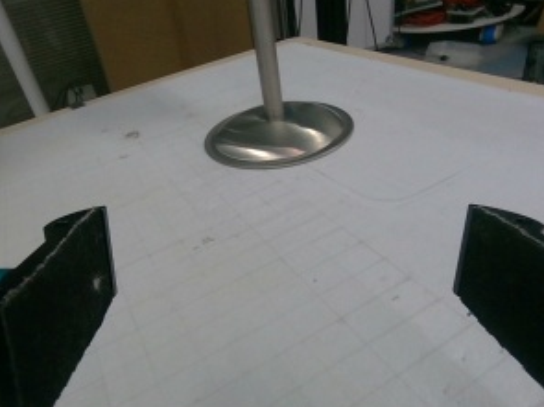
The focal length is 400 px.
The spot at pixel column 426, row 310 sits 20.6cm from the camera.
The estimated distance from the spot at pixel column 450, row 196 to the spot at pixel column 364, row 267 is 9.3cm.
The spot at pixel column 34, row 56 and the spot at pixel column 4, row 72 are 19.3cm apart.
